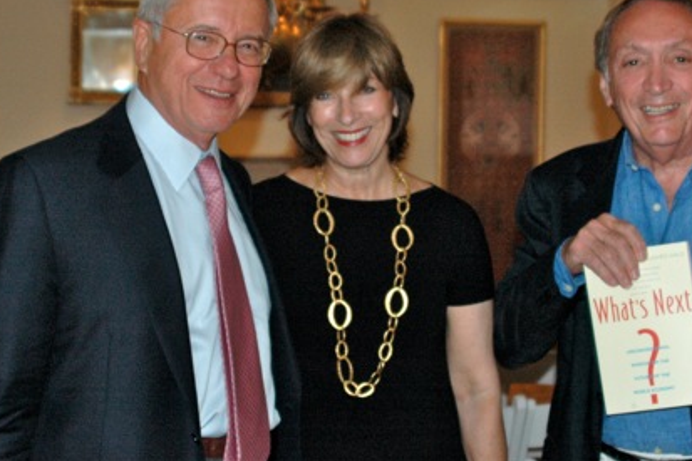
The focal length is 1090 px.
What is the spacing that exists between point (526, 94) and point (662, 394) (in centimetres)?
760

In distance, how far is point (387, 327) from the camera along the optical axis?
212cm

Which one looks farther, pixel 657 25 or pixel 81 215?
pixel 657 25

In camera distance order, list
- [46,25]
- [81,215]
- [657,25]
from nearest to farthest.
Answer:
[81,215] < [657,25] < [46,25]

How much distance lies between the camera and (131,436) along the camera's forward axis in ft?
5.54

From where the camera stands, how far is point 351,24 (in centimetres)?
216

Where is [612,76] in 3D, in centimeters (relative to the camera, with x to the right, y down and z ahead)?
(51, -29, 209)

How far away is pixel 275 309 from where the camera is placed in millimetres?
2003

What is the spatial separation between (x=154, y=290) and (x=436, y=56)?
7.68m

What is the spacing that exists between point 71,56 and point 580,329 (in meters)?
6.96

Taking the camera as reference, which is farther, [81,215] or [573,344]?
[573,344]

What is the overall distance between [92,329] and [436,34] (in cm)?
778

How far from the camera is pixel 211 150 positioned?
1986 mm

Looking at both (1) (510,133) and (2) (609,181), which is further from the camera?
(1) (510,133)

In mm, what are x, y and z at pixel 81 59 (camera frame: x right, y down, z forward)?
(-2049, -1323, 8378)

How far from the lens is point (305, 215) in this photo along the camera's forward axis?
85.5 inches

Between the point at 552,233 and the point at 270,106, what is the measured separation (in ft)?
20.3

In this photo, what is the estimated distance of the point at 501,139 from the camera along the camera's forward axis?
9.26 metres

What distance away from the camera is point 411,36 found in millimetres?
9121

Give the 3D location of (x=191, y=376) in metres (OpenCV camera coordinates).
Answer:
(-0.24, 0.23, 1.72)

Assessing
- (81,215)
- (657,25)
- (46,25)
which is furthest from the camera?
(46,25)

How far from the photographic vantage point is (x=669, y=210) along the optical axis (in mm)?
2074

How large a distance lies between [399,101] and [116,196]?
2.44ft
